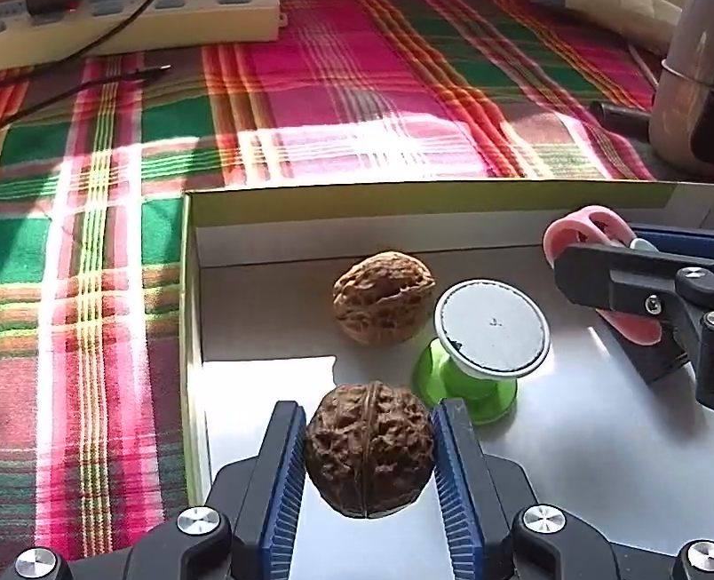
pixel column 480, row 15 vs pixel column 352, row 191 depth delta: 9.4 inches
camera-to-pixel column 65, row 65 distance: 11.3 inches
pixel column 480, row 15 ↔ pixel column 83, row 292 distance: 15.5 inches
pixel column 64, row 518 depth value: 5.1 inches
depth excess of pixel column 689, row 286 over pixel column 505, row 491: 0.9 inches
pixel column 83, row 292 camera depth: 7.0 inches
